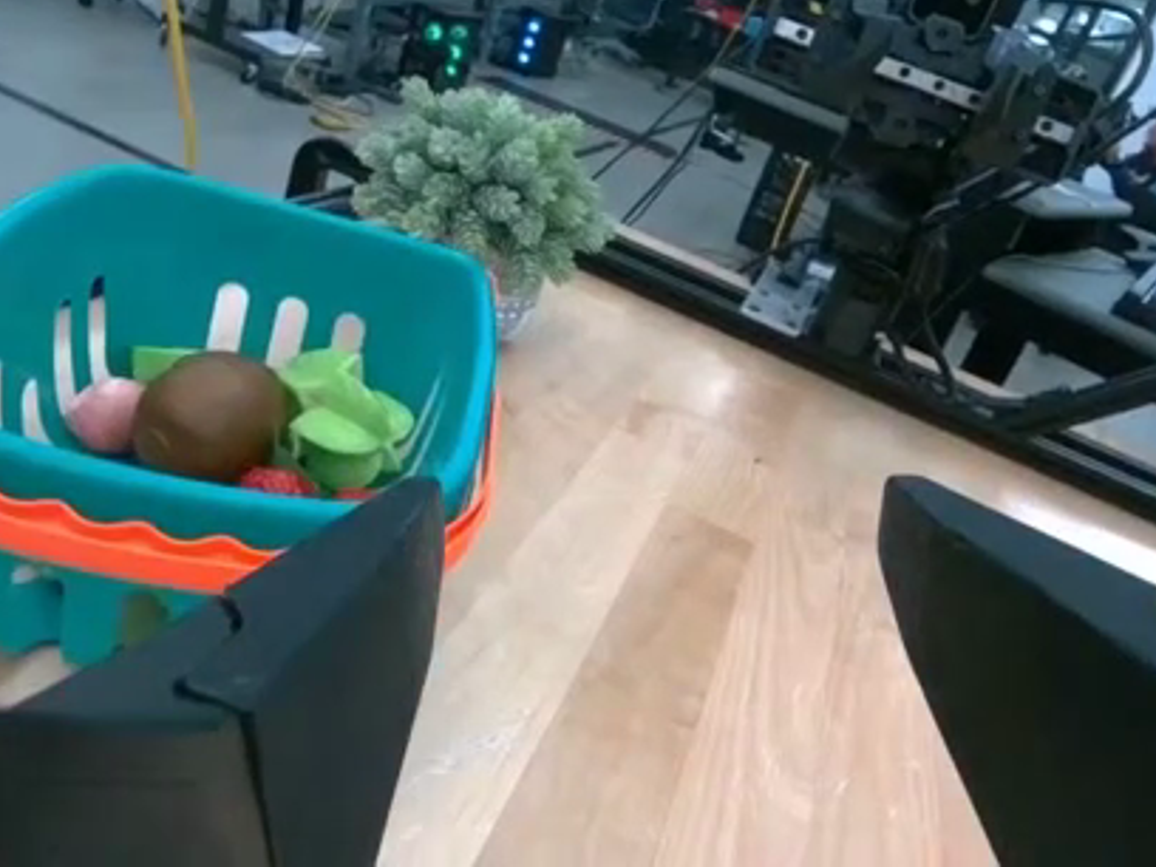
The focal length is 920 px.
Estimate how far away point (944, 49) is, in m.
0.507
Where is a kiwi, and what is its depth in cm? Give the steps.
Position in the image: (213, 415)
Opposite edges: (141, 401), (280, 429)
Size in the image = √((280 − 141)² + (429 − 401)²) = 142 px
Real size ≈ 5.0 cm
Depth = focal length × real size / size in the image = 920 × 5.0 / 142 = 32.4 cm
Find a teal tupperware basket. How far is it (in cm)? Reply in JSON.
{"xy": [143, 256], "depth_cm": 38.9}
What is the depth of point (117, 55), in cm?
358.9
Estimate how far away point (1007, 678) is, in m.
0.080
